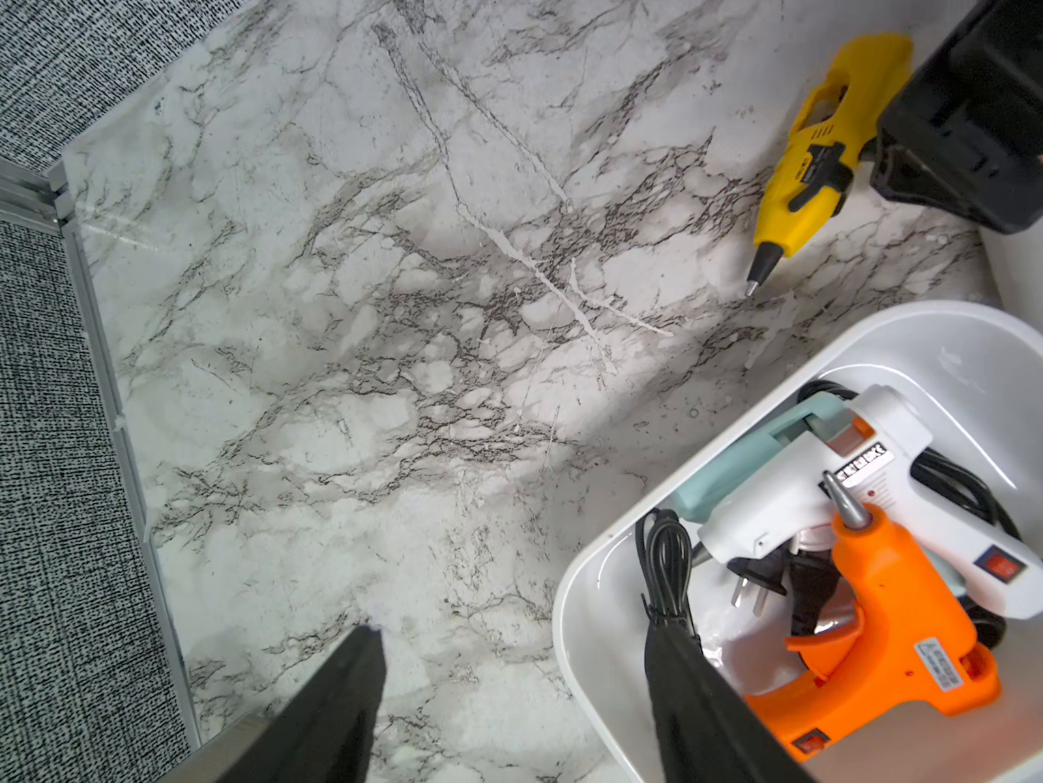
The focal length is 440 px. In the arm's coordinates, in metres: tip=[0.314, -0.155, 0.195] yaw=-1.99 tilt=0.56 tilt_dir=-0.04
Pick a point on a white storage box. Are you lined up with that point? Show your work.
White storage box: at (1021, 419)
Spot straight below the gripper: (577, 499)
Offset right in the picture ~ 0.201 m
Offset up in the picture ~ 0.046 m
Picture right, in the arm's axes = (cos(yaw), sin(yaw)) = (cos(-1.99), sin(-1.99)) = (-0.407, -0.913)
Picture up, in the arm's axes = (-sin(yaw), cos(yaw)) = (0.913, -0.407)
Move = offset right * picture right + offset up * picture up = 0.201 * (-0.407, -0.913) + 0.046 * (0.913, -0.407) = (-0.040, -0.202) m
Goal = tip + move = (0.314, -0.155) + (-0.040, -0.202) = (0.274, -0.357) m
Length of the move = sqrt((-0.040)**2 + (-0.202)**2) = 0.206 m
Lined up (within 0.02 m)? 0.206 >= 0.02, so no
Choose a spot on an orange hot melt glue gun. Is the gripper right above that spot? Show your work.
Orange hot melt glue gun: at (908, 654)
Spot straight below the gripper: (577, 499)
Offset right in the picture ~ 0.141 m
Offset up in the picture ~ -0.046 m
Picture right, in the arm's axes = (cos(yaw), sin(yaw)) = (cos(-1.99), sin(-1.99)) = (-0.407, -0.913)
Picture up, in the arm's axes = (-sin(yaw), cos(yaw)) = (0.913, -0.407)
Move = offset right * picture right + offset up * picture up = 0.141 * (-0.407, -0.913) + (-0.046) * (0.913, -0.407) = (-0.099, -0.110) m
Goal = tip + move = (0.314, -0.155) + (-0.099, -0.110) = (0.215, -0.265) m
Length of the move = sqrt((-0.099)**2 + (-0.110)**2) = 0.148 m
Lined up (within 0.02 m)? 0.148 >= 0.02, so no
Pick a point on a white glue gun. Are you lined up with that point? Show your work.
White glue gun: at (778, 504)
Spot straight below the gripper: (577, 499)
Offset right in the picture ~ 0.095 m
Offset up in the picture ~ 0.011 m
Picture right, in the arm's axes = (cos(yaw), sin(yaw)) = (cos(-1.99), sin(-1.99)) = (-0.407, -0.913)
Picture up, in the arm's axes = (-sin(yaw), cos(yaw)) = (0.913, -0.407)
Move = offset right * picture right + offset up * picture up = 0.095 * (-0.407, -0.913) + 0.011 * (0.913, -0.407) = (-0.029, -0.091) m
Goal = tip + move = (0.314, -0.155) + (-0.029, -0.091) = (0.285, -0.246) m
Length of the move = sqrt((-0.029)**2 + (-0.091)**2) = 0.096 m
Lined up (within 0.02 m)? 0.096 >= 0.02, so no
